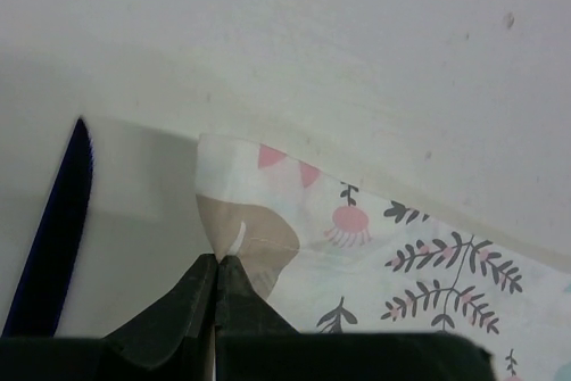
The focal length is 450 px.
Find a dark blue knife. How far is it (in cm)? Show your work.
Pixel: (39, 300)
Edges: (38, 226), (79, 239)
Size in the image = √((79 - 38)² + (239 - 226)²) = 43 px
Physical size ≈ 1.7 cm
Distance = focal length · physical size / size in the image = 450 · 1.7 / 43 = 17.8 cm
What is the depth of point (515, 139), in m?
0.23
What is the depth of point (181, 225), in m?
0.19
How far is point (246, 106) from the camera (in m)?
0.20
